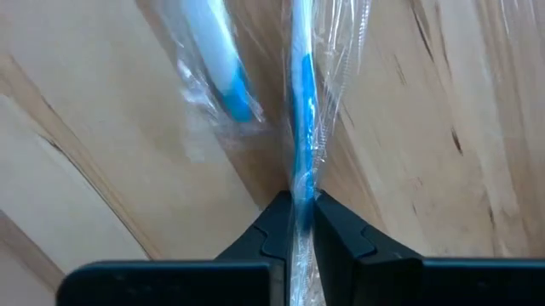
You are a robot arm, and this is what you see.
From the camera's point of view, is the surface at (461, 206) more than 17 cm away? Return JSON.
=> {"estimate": false}
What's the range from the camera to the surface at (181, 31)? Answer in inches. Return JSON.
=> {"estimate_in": 3.3}
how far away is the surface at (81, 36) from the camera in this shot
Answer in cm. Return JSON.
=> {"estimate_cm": 8.2}
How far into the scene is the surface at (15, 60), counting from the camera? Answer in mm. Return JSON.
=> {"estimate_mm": 84}
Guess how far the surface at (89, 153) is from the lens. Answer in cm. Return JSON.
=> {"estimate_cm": 9.5}
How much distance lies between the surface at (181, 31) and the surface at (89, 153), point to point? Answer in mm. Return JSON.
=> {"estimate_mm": 53}
